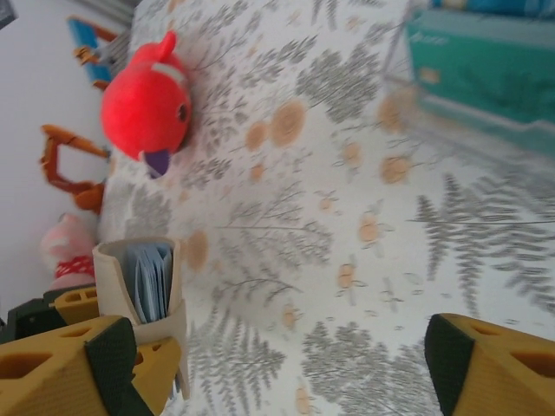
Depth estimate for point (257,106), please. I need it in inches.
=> Close to 13.2 in.
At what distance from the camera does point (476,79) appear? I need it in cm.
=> Depth: 15.5 cm.
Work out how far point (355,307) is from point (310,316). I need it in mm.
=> Roughly 40 mm in a straight line.
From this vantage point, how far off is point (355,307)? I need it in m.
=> 0.225 m or so.
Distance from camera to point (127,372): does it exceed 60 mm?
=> yes
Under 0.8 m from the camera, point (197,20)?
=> yes
